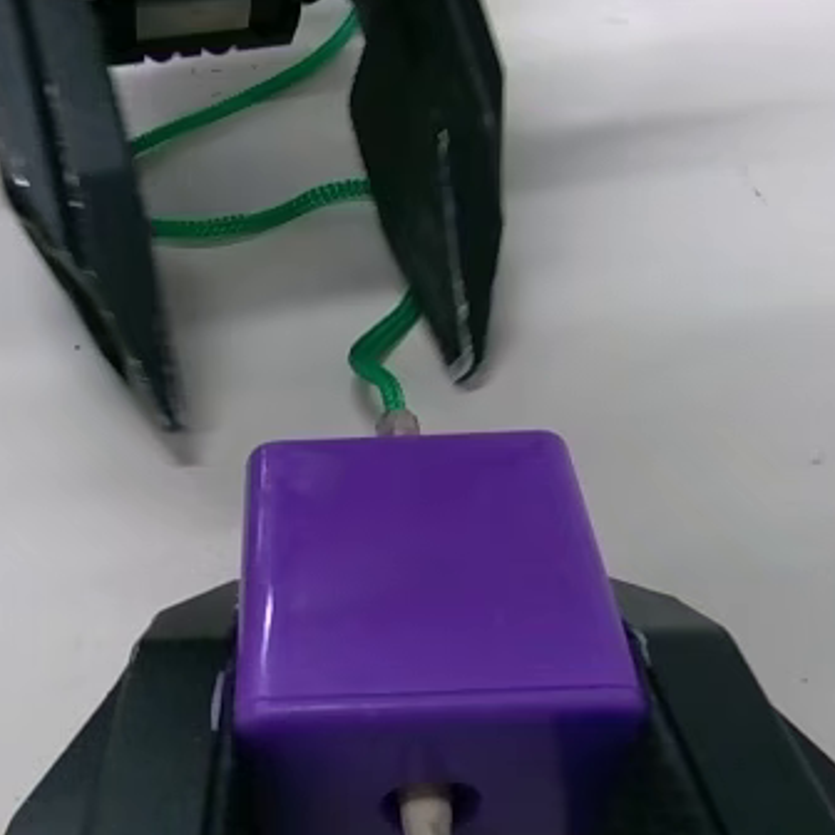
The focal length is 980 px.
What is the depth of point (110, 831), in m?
0.062
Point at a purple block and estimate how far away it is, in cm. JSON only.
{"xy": [436, 637], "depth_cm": 7.2}
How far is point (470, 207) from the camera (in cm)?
13.1
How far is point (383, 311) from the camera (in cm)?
14.2
